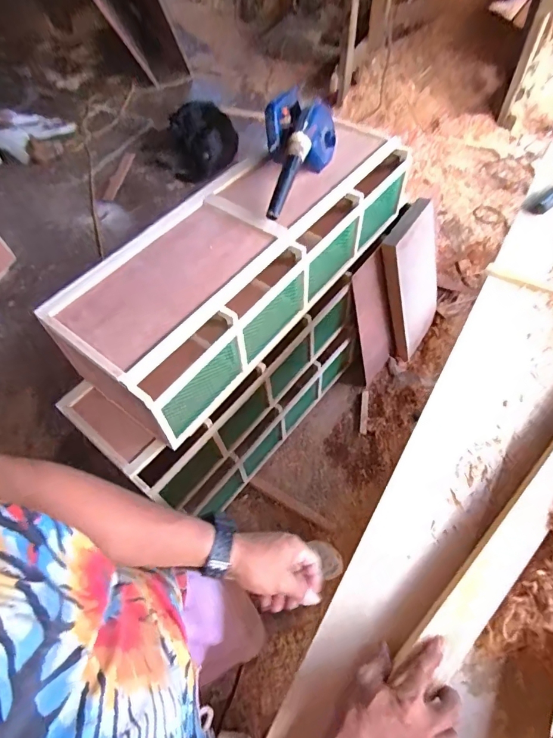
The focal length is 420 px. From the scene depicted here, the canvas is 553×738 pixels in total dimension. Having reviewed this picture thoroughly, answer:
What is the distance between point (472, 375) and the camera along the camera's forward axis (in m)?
0.74

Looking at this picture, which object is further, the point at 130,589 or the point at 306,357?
the point at 306,357

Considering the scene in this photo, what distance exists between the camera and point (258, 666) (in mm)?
1246

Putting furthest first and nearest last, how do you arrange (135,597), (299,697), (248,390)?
(248,390)
(299,697)
(135,597)

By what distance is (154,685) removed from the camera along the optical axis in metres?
0.36

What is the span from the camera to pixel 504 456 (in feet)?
2.19

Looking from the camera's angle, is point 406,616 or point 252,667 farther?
point 252,667

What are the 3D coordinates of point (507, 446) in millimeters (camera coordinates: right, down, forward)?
(369, 124, 675)

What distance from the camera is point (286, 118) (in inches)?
46.02

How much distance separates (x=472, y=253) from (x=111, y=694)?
2.41 m

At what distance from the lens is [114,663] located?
0.33m

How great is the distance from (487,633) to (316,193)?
1.04m

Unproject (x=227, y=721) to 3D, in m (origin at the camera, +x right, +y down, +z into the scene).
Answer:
(-0.136, 0.976, 1.171)

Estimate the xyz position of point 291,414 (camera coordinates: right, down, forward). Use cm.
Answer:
(5.6, 16.7, 156.6)

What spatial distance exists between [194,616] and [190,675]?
0.12m

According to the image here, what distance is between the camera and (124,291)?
0.99 meters

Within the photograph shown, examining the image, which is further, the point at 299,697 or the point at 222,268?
the point at 222,268

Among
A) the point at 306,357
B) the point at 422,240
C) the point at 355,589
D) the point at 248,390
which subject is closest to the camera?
the point at 355,589

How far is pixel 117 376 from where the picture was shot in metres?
0.83

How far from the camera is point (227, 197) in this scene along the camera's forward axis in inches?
44.88

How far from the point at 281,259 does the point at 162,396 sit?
451 mm

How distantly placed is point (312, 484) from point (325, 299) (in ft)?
2.25

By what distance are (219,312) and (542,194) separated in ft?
2.67
